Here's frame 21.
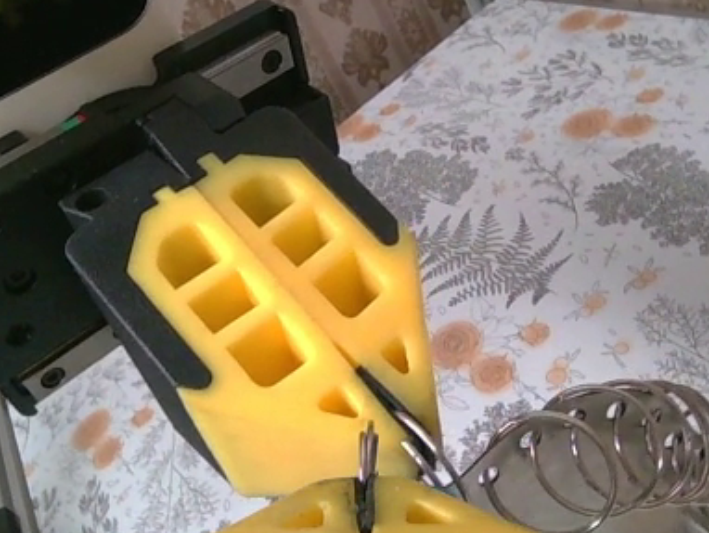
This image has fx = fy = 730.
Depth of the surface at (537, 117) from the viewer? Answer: Estimated at 64.7 cm.
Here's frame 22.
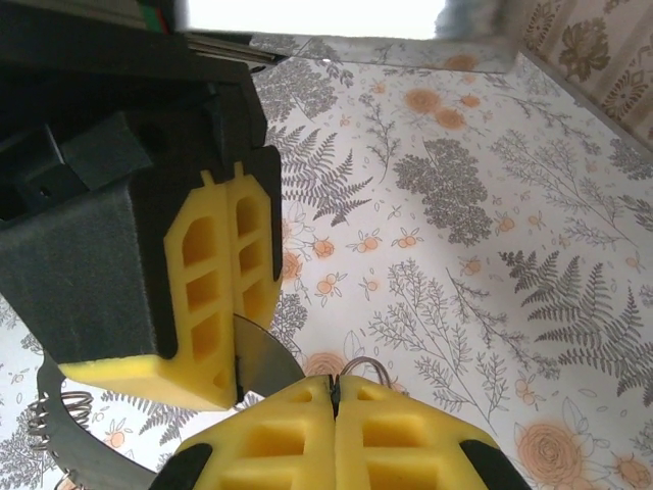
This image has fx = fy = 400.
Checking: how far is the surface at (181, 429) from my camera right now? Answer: About 30.5 cm.
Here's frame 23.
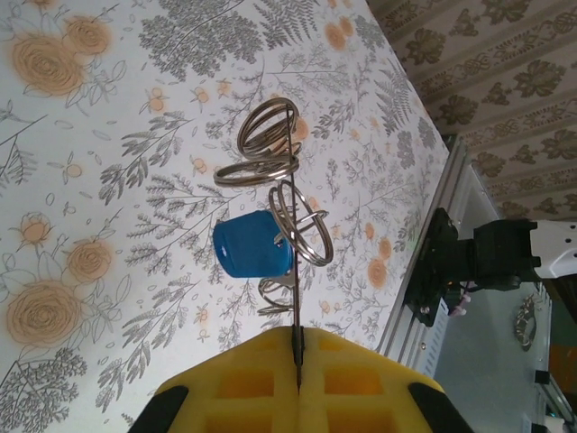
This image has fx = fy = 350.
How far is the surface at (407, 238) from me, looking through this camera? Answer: I'd estimate 52.3 cm.
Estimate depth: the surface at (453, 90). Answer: Depth: 66.5 cm.
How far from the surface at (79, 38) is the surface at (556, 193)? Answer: Roughly 83.9 cm.
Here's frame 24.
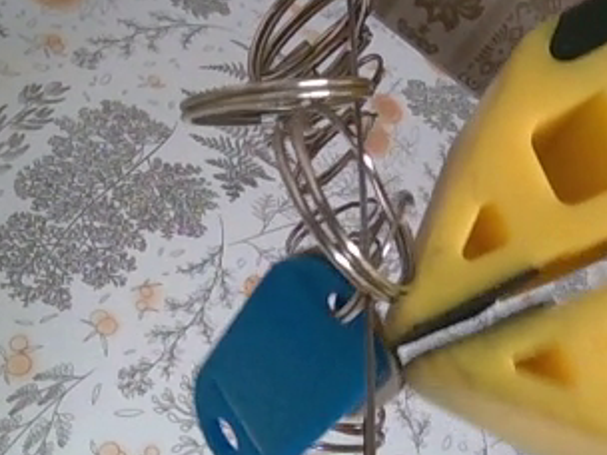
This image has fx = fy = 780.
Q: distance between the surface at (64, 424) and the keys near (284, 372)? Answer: About 29.7 cm.
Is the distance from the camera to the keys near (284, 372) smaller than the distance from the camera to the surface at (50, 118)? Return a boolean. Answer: true
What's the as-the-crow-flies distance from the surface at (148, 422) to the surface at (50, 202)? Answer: They're about 13.4 cm apart.
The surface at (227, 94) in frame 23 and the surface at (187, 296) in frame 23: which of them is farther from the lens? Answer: the surface at (227, 94) in frame 23
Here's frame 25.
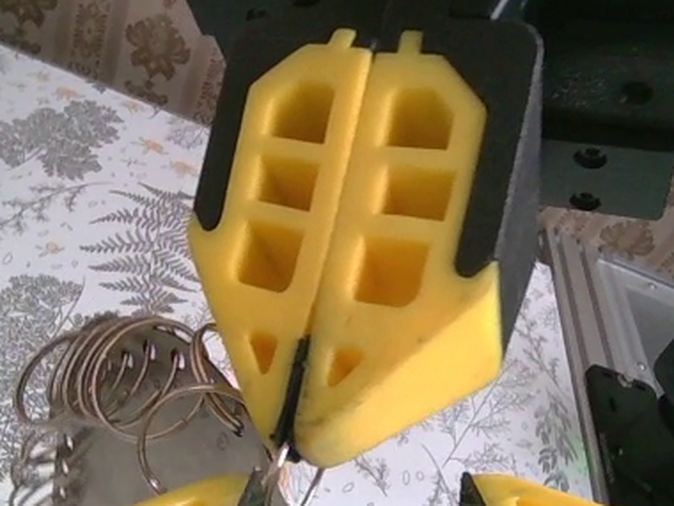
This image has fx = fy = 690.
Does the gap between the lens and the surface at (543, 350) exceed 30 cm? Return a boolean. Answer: true
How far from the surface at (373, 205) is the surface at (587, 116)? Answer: Straight line: 6.2 cm.
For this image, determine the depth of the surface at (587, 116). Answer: Maybe 13.9 cm.
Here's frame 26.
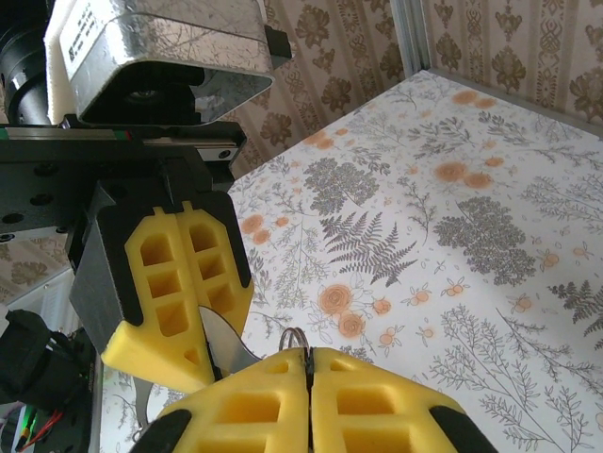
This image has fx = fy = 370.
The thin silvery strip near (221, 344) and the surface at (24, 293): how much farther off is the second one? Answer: 59.5 cm more distance.
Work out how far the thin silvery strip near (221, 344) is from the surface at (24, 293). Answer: Roughly 80.0 cm.
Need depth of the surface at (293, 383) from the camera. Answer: Estimated at 7.1 cm.
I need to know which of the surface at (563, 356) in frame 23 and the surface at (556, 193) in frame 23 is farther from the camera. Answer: Probably the surface at (563, 356) in frame 23.
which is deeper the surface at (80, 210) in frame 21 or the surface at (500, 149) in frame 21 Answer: The surface at (500, 149) in frame 21 is further.
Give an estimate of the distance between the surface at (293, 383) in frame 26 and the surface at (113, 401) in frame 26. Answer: It comes to 48.9 cm.
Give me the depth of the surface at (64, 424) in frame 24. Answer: It's 37.6 cm away.
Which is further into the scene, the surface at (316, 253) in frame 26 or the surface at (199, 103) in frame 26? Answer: My answer is the surface at (316, 253) in frame 26.
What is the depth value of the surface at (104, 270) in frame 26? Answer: Estimated at 11.4 cm.
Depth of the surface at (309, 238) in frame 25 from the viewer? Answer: Estimated at 10.5 cm.
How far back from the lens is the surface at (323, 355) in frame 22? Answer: That's 32.7 cm.
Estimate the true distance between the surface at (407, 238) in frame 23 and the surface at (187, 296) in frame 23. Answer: They're about 35.0 cm apart.
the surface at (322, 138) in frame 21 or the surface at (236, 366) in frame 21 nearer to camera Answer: The surface at (236, 366) in frame 21 is nearer the lens.
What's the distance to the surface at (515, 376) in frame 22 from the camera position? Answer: Close to 31.3 cm.
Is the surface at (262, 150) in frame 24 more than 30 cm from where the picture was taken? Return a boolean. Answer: true
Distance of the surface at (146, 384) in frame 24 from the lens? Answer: Looks like 40.4 cm.
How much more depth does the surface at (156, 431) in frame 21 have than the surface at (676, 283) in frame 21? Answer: The surface at (156, 431) in frame 21 is farther by 12.9 cm.
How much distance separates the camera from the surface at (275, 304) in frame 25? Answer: About 10.5 cm from the camera.
